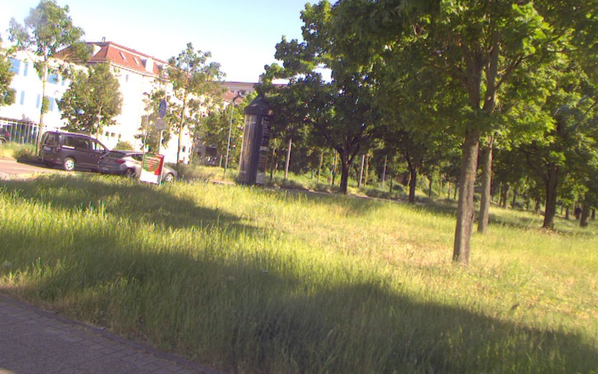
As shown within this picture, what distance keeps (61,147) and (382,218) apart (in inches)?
631

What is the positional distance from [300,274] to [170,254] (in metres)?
1.53

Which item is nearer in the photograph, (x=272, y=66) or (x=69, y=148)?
(x=69, y=148)

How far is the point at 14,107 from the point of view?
6155cm

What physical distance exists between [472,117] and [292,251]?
11.2 ft

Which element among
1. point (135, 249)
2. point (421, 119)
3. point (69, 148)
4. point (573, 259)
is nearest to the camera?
point (135, 249)

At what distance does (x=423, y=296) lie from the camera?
667cm

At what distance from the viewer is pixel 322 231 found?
13172 mm

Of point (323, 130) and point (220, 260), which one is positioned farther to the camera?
point (323, 130)

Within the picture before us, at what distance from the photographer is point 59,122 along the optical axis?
67579 millimetres

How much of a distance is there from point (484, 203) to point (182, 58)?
24523 mm

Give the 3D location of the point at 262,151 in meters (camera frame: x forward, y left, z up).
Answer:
(28.64, 1.96, 1.78)

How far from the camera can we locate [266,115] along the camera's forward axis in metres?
28.5

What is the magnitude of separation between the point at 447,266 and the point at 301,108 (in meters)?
18.5

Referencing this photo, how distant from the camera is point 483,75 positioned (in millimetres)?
9693

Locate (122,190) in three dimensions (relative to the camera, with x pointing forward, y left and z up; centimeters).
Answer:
(1386, 458, -9)

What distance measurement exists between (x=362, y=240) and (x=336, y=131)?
52.5 ft

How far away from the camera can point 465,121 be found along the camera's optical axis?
8.77 m

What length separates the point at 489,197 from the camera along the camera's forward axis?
18.4 metres

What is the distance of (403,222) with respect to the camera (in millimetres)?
18652

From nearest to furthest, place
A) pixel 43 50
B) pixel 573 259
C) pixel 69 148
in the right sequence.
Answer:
pixel 573 259 → pixel 69 148 → pixel 43 50

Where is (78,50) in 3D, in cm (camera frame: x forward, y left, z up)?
(2958, 1234, 735)

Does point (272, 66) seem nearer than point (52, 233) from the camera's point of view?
No
